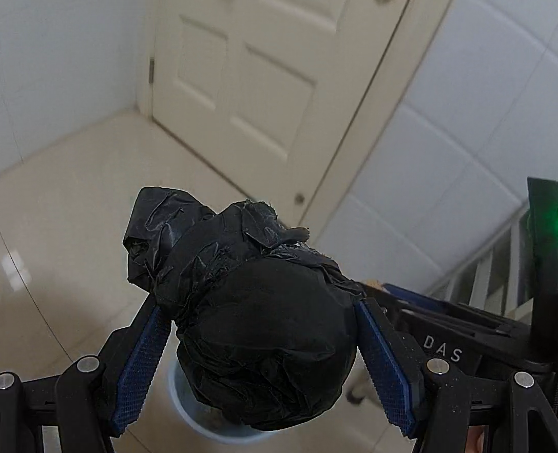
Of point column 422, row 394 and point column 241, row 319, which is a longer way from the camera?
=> point column 241, row 319
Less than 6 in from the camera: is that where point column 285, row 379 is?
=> yes
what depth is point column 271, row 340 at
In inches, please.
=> about 3.3 in
